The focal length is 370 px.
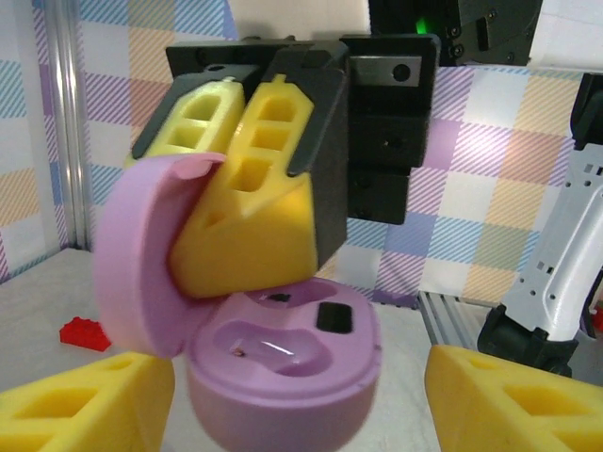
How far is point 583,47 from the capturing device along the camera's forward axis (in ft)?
0.798

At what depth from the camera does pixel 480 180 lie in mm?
678

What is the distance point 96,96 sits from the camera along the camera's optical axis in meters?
0.710

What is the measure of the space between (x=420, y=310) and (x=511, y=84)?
1.419 ft

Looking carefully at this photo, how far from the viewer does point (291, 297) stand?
9.7cm

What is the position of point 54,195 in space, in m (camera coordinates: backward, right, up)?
(-0.733, -0.484, 0.064)

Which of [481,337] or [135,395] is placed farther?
[481,337]

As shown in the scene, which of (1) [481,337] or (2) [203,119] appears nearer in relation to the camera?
(2) [203,119]

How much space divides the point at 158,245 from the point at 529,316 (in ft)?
1.398

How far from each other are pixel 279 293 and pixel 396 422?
0.424 metres

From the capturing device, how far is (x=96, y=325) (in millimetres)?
502

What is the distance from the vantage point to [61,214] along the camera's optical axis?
759 mm

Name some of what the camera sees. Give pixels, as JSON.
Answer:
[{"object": "open purple case", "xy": [282, 377]}]

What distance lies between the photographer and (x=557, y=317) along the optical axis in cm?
36.5

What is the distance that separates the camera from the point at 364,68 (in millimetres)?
125

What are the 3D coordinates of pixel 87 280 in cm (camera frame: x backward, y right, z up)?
(-64.4, -36.6, -9.3)

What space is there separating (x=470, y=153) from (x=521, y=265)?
24.9 cm

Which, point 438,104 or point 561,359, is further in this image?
point 438,104
